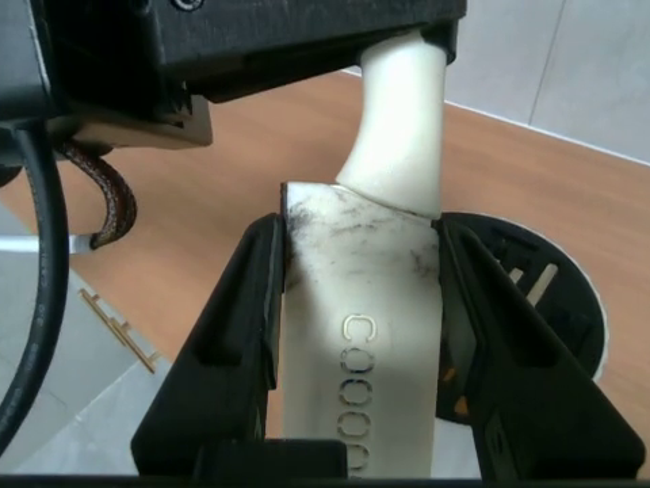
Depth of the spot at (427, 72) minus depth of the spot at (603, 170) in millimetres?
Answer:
-496 mm.
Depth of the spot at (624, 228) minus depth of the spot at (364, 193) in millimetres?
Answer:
420 mm.
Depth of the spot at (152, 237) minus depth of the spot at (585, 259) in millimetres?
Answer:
103 mm.
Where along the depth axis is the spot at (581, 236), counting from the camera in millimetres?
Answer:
538 mm.
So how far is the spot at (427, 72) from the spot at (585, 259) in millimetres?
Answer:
484 mm.
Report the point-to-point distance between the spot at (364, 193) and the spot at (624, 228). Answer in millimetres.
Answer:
552 mm.
